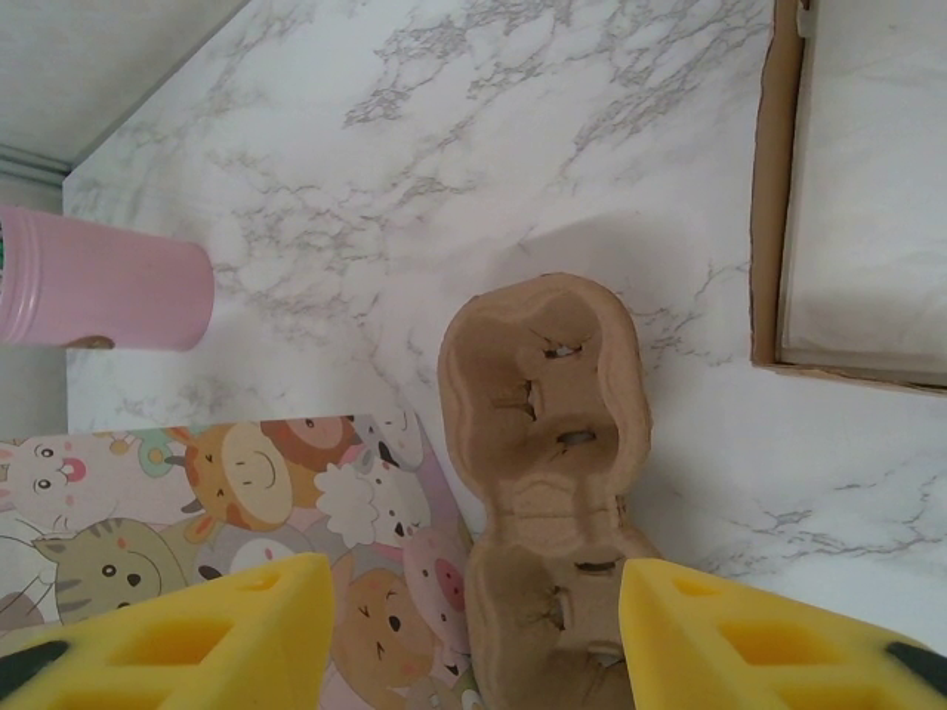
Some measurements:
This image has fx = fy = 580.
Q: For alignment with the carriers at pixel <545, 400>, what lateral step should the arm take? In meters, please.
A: right 0.035
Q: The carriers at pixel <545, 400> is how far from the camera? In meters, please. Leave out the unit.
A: 0.309
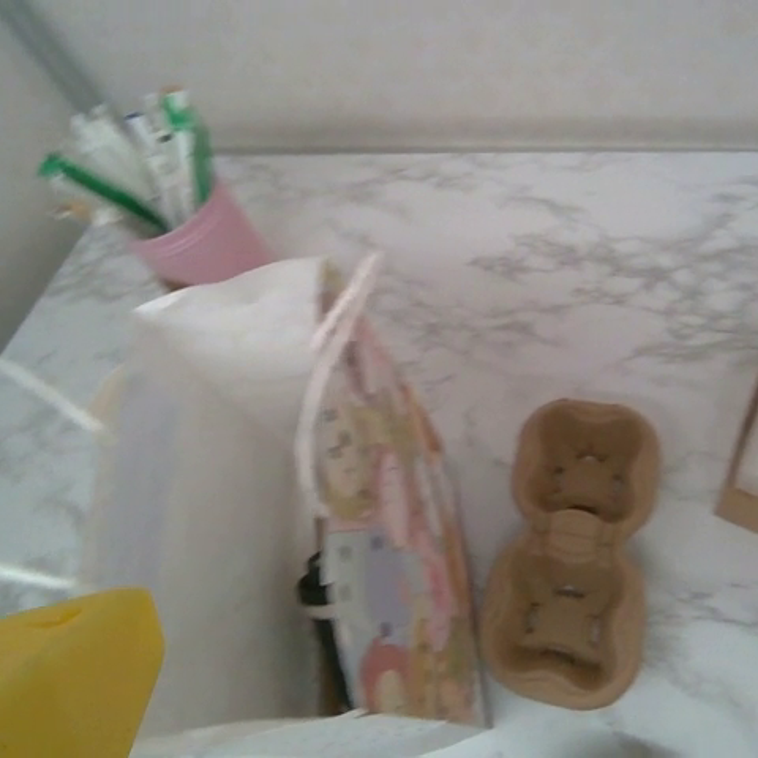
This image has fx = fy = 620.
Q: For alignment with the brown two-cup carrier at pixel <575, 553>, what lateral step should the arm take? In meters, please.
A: right 0.075
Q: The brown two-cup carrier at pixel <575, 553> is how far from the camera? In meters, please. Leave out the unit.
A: 0.427
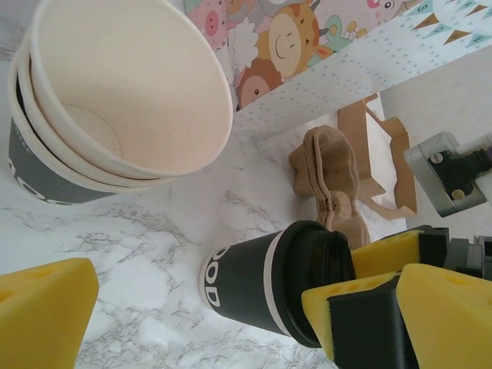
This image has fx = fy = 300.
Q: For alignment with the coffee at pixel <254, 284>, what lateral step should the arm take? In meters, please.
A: right 0.004
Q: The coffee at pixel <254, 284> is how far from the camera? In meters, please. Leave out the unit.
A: 0.217
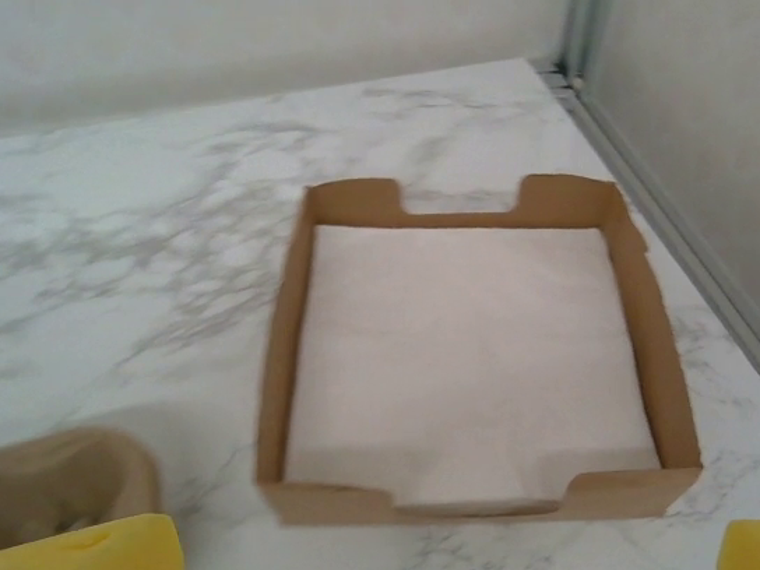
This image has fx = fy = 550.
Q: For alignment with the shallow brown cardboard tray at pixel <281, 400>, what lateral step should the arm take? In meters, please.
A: left 0.091
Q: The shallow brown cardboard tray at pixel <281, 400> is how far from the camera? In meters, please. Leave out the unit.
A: 0.295
